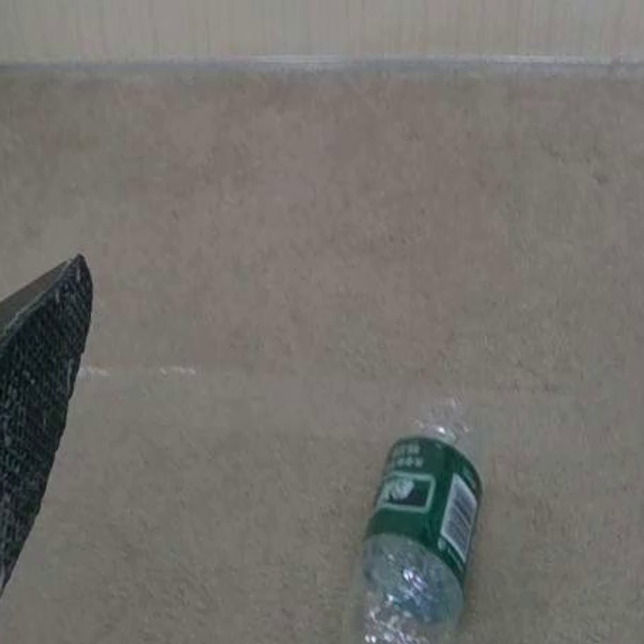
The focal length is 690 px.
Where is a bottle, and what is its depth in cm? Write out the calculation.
Pixel: (417, 538)
Opposite edges: (362, 550), (466, 571)
Span in pixels = √((466 − 362)² + (571 − 550)²) = 106 px
True span ≈ 5.5 cm
Depth = focal length × true span ÷ span in pixels = 690 × 5.5 ÷ 106 = 35.8 cm
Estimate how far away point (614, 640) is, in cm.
33.9
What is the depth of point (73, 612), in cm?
36.7
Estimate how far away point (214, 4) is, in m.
0.781
